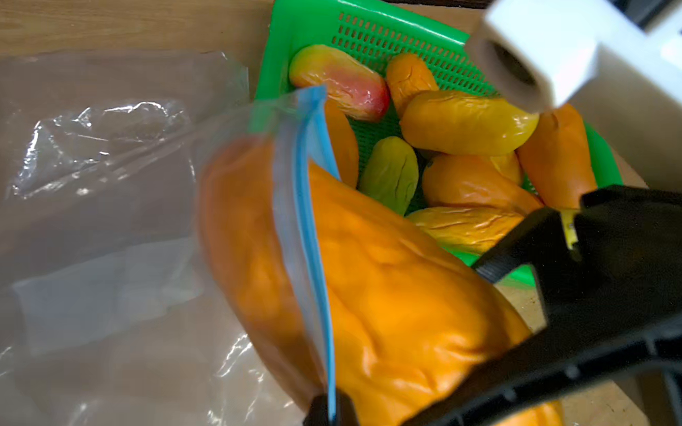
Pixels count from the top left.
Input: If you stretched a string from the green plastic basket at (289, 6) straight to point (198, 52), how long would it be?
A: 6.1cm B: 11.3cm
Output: B
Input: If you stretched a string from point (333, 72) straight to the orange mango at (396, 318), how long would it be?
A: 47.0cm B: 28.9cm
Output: B
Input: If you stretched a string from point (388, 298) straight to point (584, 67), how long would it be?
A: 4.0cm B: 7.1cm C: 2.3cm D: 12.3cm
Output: B
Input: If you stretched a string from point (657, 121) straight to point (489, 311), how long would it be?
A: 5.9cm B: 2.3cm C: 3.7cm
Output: A
